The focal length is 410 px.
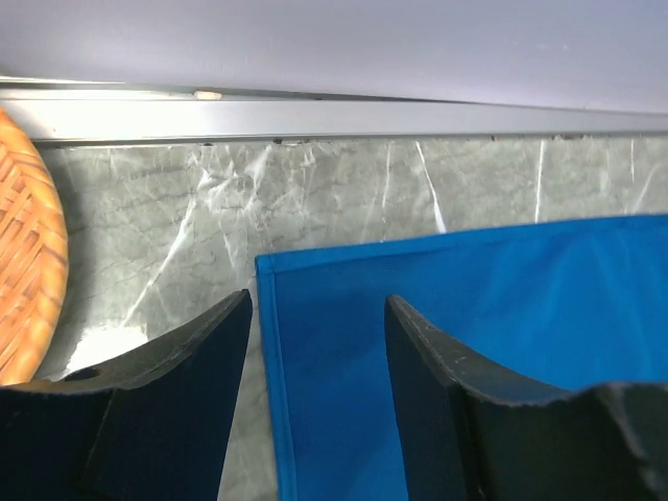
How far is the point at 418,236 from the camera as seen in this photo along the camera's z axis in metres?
0.22

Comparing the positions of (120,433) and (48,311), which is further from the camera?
(48,311)

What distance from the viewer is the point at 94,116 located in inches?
7.21

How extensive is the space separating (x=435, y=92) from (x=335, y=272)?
12.4 cm

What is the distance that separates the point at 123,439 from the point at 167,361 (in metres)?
0.02

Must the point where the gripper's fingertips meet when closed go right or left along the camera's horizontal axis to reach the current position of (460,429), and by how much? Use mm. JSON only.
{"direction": "right", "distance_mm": 25}

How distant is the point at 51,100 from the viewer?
0.588 ft

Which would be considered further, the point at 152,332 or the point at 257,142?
the point at 257,142

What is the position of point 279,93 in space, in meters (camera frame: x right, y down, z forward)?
(-0.028, -0.084, 0.214)

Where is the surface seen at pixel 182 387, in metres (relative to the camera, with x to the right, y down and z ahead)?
(-0.031, 0.028, 0.085)

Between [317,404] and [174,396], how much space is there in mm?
126

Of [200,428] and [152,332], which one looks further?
[152,332]

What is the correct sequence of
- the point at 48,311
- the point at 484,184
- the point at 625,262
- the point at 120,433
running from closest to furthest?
1. the point at 120,433
2. the point at 48,311
3. the point at 484,184
4. the point at 625,262

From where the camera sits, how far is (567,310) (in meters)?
0.25

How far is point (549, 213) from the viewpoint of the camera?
0.26 m

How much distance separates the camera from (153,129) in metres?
0.19

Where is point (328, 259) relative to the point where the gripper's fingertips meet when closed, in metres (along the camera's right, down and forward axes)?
(0.004, -0.015, 0.057)

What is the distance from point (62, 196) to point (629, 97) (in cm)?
35.2

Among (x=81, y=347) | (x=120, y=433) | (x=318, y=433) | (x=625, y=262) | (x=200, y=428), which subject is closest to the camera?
(x=120, y=433)

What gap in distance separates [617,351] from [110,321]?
0.948 feet

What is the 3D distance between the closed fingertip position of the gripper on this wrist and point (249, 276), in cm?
5.6

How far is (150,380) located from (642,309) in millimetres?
307

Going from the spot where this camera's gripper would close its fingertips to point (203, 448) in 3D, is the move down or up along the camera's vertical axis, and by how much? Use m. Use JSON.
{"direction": "down", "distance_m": 0.030}

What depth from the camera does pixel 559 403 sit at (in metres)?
0.04

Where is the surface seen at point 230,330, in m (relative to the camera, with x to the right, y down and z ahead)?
(-0.030, 0.023, 0.121)

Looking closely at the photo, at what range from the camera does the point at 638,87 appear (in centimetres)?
28.1

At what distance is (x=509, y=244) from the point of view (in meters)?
0.24
